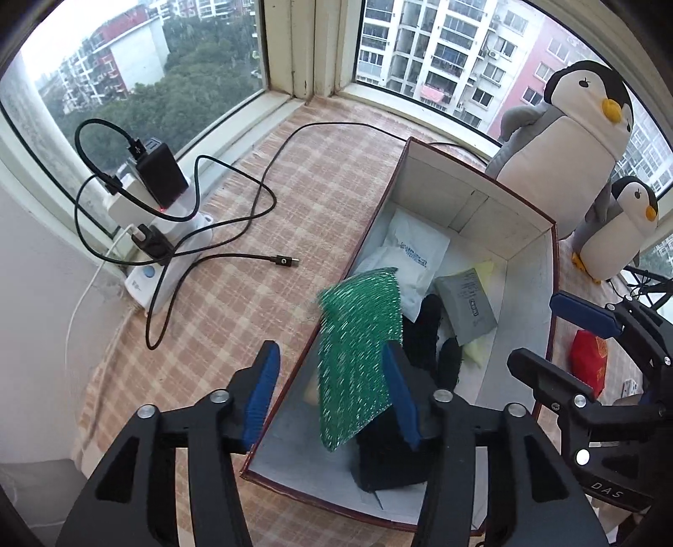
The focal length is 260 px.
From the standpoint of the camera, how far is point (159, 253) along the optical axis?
0.221 meters

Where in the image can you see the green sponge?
(358, 354)

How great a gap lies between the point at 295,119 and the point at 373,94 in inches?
6.12

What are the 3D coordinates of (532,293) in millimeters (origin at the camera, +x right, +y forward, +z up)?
(207, 208, -14)

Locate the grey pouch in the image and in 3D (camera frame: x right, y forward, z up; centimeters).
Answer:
[465, 307], at (14.2, 24.7, -3.0)

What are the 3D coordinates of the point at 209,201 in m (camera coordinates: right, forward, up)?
(-0.158, 0.298, 0.100)

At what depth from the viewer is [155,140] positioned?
0.604ft

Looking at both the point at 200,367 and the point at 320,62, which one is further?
the point at 320,62

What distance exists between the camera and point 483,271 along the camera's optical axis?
28.0 cm

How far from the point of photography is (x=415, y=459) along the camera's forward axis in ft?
0.611

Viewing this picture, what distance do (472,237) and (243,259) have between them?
10.90 inches

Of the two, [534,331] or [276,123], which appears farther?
[276,123]

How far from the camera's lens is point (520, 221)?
22.6cm

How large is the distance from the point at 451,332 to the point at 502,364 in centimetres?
6.7

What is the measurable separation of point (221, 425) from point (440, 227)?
309 mm

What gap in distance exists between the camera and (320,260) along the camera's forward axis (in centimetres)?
27.7

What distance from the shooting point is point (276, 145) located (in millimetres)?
339

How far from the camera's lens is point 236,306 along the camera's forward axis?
0.832ft

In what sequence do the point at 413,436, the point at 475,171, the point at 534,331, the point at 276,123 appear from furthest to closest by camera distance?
the point at 276,123
the point at 475,171
the point at 534,331
the point at 413,436
